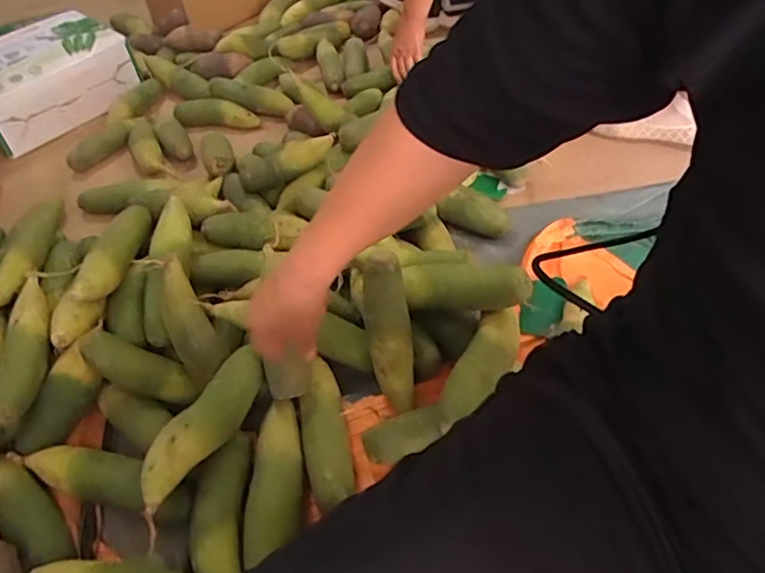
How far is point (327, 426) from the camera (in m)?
0.639
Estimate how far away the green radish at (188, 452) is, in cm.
66.5
